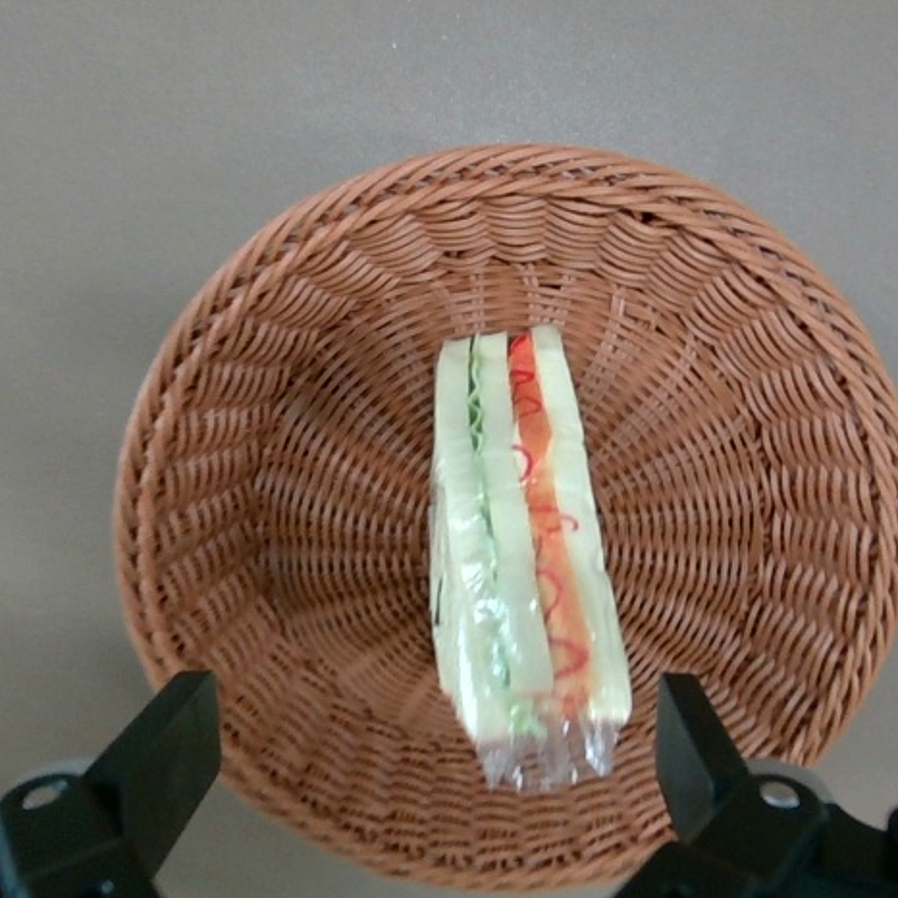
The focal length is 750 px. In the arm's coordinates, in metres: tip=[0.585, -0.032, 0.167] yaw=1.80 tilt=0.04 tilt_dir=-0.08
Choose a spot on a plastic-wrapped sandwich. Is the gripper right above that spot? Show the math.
Plastic-wrapped sandwich: pixel (523, 554)
Going straight down, the gripper lands at: (458, 583)
Error right in the image: about 0.019 m
Error up in the image: about 0.007 m
Image right, in the arm's axes = (cos(yaw), sin(yaw)) = (cos(1.80), sin(1.80)) = (-0.227, 0.974)
Image up, in the arm's axes = (-sin(yaw), cos(yaw)) = (-0.974, -0.227)
Move = error right * image right + error up * image up = 0.019 * (-0.227, 0.974) + 0.007 * (-0.974, -0.227) = (-0.011, 0.017) m
Target = tip + move = (0.585, -0.032) + (-0.011, 0.017) = (0.574, -0.015) m
Distance to move = sqrt((-0.011)^2 + 0.017^2) = 0.02025 m
Lined up (within 0.02 m)? 0.02025 >= 0.02, so no
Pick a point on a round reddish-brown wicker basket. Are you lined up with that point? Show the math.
Round reddish-brown wicker basket: pixel (264, 476)
Going straight down, the gripper lands at: (458, 583)
Error right in the image: about -0.087 m
Error up in the image: about 0.008 m
Image right, in the arm's axes = (cos(yaw), sin(yaw)) = (cos(1.80), sin(1.80)) = (-0.227, 0.974)
Image up, in the arm's axes = (-sin(yaw), cos(yaw)) = (-0.974, -0.227)
Move = error right * image right + error up * image up = -0.087 * (-0.227, 0.974) + 0.008 * (-0.974, -0.227) = (0.012, -0.087) m
Target = tip + move = (0.585, -0.032) + (0.012, -0.087) = (0.597, -0.119) m
Distance to move = sqrt(0.012^2 + (-0.087)^2) = 0.088 m
Lined up (within 0.02 m)? 0.088 >= 0.02, so no
